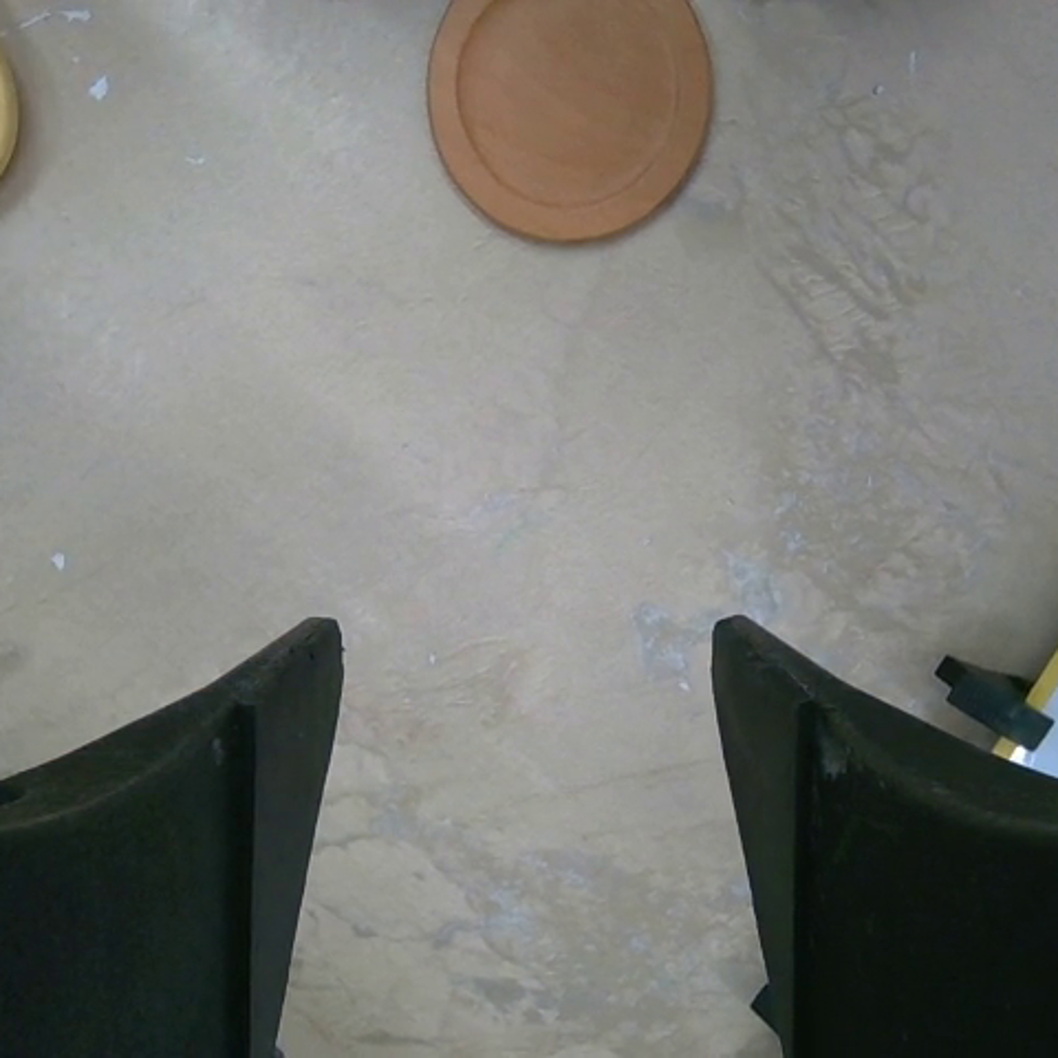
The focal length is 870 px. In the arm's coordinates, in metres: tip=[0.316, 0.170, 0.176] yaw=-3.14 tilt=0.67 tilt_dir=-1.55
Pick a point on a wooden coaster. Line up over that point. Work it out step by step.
Wooden coaster: pixel (569, 104)
Going straight down, the gripper lands at: (538, 483)
Error right in the picture ≈ 0.011 m
Error up in the picture ≈ 0.123 m
Picture right, in the arm's axes = (cos(yaw), sin(yaw)) = (cos(-3.14), sin(-3.14)) = (-1.000, -0.002)
Picture up, in the arm's axes = (-sin(yaw), cos(yaw)) = (0.002, -1.000)
Move = error right × picture right + error up × picture up = 0.011 × (-1.000, -0.002) + 0.123 × (0.002, -1.000) = (-0.011, -0.123) m
New position = tip + move = (0.316, 0.170) + (-0.011, -0.123) = (0.305, 0.047) m
Length of the move = √((-0.011)² + (-0.123)²) = 0.123 m
Lined up before the move (within 0.02 m)? 0.123 ≥ 0.02, so no
